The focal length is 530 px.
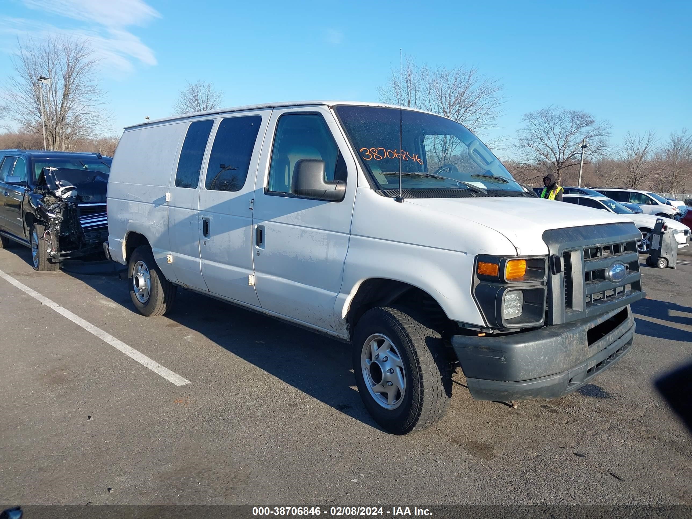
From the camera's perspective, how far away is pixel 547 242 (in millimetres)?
3080

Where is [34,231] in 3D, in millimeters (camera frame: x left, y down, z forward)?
(5256, -478, 8914)

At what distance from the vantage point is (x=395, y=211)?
11.3 ft

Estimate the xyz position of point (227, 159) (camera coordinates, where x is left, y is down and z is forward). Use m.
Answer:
(1.08, -0.92, 4.84)

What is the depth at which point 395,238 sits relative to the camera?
11.2ft

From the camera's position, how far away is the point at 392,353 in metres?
3.54

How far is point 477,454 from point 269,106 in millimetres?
3223

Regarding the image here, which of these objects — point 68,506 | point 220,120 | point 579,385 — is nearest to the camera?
point 68,506

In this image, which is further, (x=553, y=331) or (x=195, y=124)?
(x=195, y=124)

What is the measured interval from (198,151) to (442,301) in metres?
3.19

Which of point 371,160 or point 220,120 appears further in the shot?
point 220,120

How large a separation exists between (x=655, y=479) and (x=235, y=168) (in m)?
3.86

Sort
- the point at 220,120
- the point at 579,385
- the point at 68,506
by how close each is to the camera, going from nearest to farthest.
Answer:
the point at 68,506 < the point at 579,385 < the point at 220,120

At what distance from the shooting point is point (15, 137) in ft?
160

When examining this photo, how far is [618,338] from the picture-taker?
364 centimetres

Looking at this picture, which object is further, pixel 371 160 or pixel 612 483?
pixel 371 160

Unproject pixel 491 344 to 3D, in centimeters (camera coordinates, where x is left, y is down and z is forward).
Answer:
(-83, 49, 303)

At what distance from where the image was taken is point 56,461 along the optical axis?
10.5 ft

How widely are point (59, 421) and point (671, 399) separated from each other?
4.66m

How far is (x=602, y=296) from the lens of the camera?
3.50 m

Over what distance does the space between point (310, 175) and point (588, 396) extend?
2.84 meters

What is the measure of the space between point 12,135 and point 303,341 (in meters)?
57.8

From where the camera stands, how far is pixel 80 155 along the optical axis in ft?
32.7
